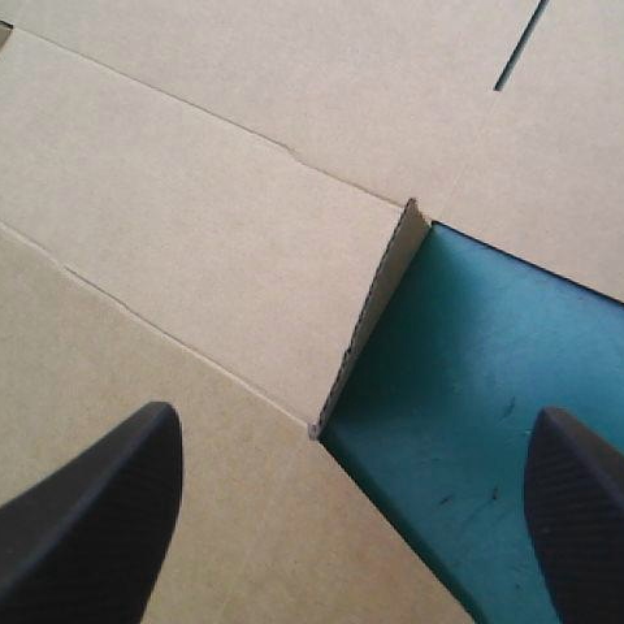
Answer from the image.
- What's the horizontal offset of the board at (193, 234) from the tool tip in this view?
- left by 8 cm
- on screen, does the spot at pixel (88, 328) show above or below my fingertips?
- above
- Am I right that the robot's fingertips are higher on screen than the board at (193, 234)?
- no
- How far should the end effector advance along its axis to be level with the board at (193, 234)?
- 20 cm
